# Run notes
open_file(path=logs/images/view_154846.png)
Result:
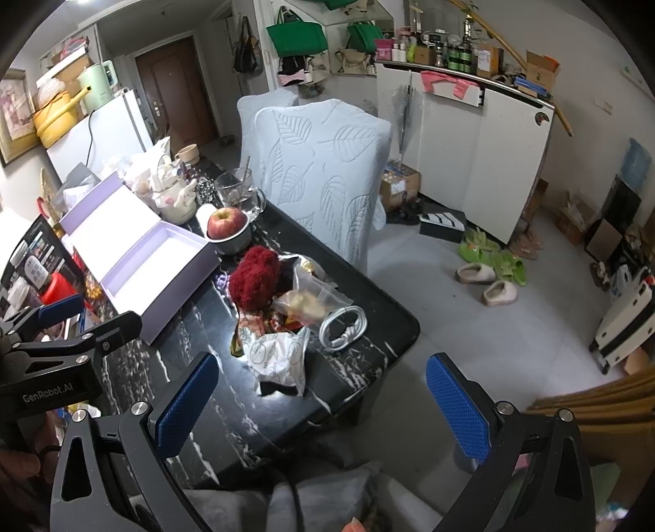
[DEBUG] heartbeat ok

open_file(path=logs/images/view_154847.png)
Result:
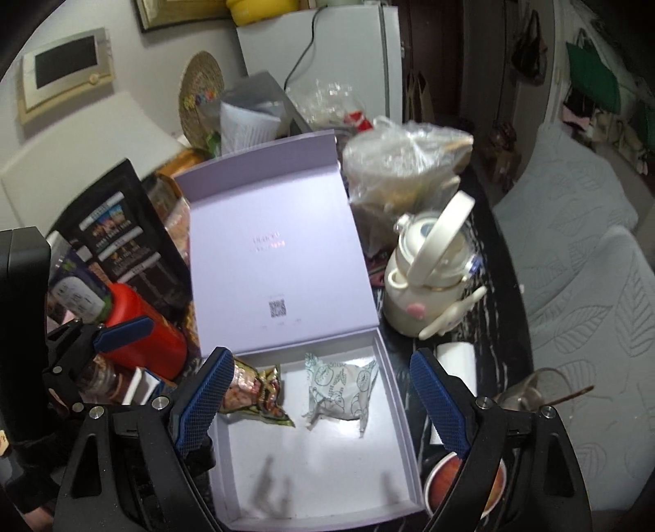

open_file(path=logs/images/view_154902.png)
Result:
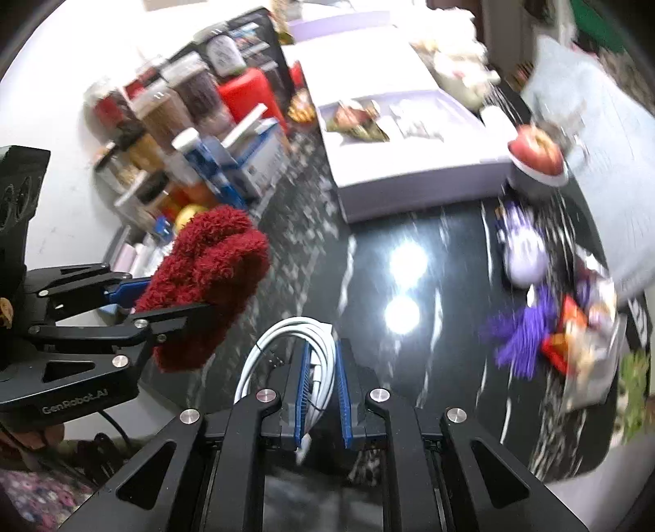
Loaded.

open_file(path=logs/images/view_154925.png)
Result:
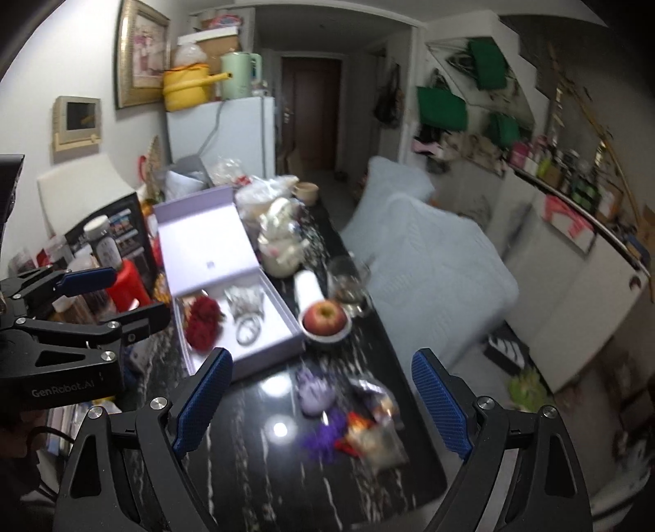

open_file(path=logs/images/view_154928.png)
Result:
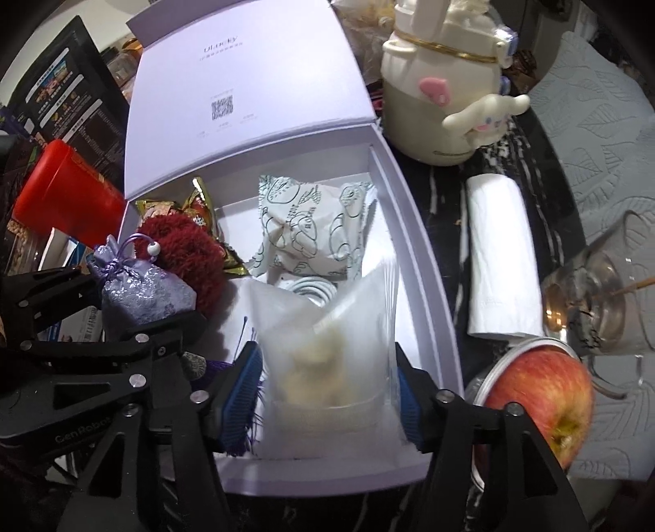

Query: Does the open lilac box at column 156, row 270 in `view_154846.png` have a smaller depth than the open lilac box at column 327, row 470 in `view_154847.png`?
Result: No.
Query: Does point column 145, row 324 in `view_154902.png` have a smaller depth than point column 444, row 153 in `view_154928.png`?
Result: Yes.
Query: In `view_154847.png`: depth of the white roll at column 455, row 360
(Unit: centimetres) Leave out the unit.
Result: 27.2
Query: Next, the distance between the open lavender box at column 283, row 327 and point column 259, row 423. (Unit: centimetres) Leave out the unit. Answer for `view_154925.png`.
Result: 21.3
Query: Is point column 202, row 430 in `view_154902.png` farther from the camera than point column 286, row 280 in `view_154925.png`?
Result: No.
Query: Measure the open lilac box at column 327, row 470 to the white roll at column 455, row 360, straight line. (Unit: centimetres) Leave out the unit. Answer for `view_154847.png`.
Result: 20.6
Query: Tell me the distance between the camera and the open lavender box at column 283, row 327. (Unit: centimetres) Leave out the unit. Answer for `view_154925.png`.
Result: 52.5
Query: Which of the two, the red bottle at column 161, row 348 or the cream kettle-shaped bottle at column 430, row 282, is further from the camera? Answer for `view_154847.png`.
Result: red bottle
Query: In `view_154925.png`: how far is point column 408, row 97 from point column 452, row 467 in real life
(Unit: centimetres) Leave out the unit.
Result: 238.8
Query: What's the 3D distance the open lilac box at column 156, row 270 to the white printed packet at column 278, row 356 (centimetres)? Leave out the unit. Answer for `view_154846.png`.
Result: 39.7
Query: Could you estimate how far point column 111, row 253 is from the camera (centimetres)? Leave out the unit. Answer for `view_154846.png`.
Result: 44.8
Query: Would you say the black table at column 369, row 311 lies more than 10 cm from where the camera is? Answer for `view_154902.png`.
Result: Yes.
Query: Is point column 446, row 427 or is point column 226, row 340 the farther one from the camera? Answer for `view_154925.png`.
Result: point column 226, row 340
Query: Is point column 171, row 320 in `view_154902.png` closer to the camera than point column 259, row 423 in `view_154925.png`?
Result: Yes.
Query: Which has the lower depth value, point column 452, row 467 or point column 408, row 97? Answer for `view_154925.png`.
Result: point column 452, row 467
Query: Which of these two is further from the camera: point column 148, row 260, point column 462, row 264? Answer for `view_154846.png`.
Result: point column 462, row 264
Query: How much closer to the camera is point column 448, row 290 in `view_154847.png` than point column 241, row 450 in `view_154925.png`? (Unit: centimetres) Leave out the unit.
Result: 8.7
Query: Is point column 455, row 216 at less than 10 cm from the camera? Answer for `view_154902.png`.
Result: No.
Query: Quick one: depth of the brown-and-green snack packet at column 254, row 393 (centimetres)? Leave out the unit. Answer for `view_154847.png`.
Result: 25.9
